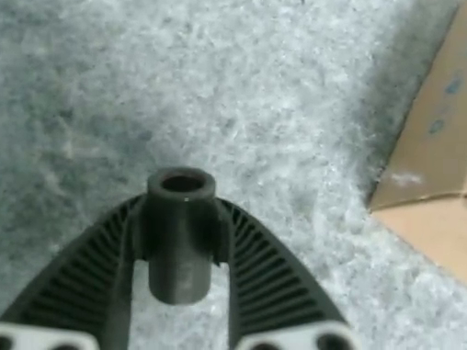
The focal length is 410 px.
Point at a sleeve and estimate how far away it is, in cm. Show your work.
Pixel: (179, 250)
Endpoints: (181, 167), (181, 304)
Size in the image = 304 - 167 = 137 px
Real size ≈ 3.9 cm
Depth = focal length × real size / size in the image = 410 × 3.9 / 137 = 11.7 cm
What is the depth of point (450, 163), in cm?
14.5
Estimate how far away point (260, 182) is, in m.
0.164
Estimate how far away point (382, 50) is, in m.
0.206
